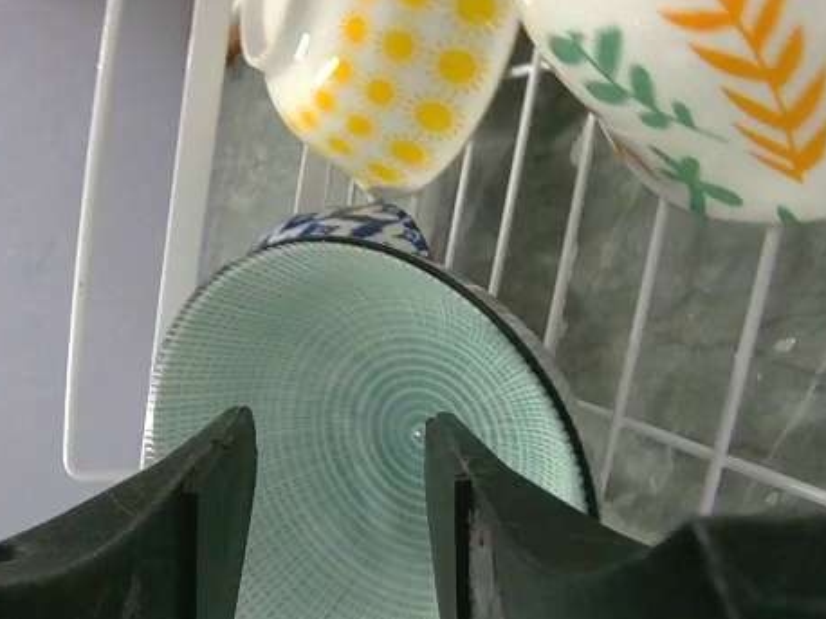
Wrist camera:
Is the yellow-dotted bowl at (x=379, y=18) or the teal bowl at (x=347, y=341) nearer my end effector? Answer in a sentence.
Of the yellow-dotted bowl at (x=379, y=18) and the teal bowl at (x=347, y=341), the one closer to the gripper's fingertips is the teal bowl.
